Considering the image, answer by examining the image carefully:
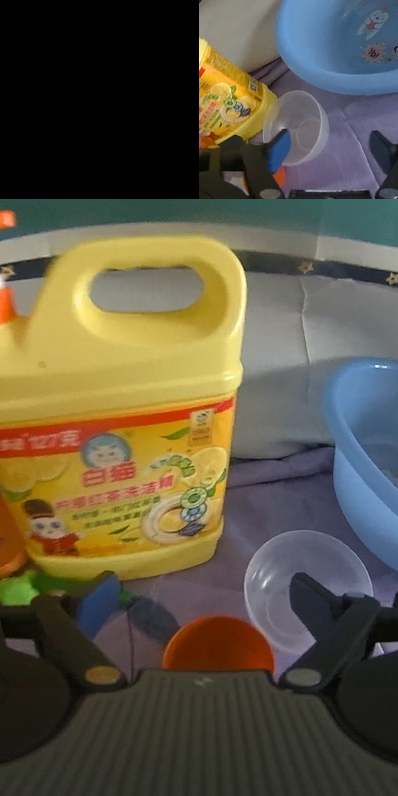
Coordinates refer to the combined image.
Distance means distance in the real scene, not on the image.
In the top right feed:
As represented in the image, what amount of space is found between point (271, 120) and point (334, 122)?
83 mm

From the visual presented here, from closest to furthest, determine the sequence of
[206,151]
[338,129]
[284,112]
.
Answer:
[206,151] < [338,129] < [284,112]

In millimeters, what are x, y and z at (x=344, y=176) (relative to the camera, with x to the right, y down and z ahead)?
(49, 86, 211)

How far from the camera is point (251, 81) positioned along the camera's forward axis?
301 mm

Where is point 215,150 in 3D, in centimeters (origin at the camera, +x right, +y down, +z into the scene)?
(-4.1, 2.5, 9.1)

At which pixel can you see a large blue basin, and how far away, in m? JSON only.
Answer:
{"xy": [393, 5], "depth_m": 0.257}

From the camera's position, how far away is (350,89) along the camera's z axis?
0.144 meters

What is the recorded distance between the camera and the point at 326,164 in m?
0.232

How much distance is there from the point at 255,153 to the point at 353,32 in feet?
0.834

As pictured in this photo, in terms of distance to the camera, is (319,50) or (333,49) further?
(333,49)

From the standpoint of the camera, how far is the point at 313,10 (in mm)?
273

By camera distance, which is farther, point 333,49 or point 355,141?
point 333,49

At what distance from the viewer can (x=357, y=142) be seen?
8.63 inches

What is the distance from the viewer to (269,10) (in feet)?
1.058

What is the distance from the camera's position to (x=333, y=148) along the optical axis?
0.236 meters

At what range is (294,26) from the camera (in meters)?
0.241

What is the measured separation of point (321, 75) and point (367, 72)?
0.107 m

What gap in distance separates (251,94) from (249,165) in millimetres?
220
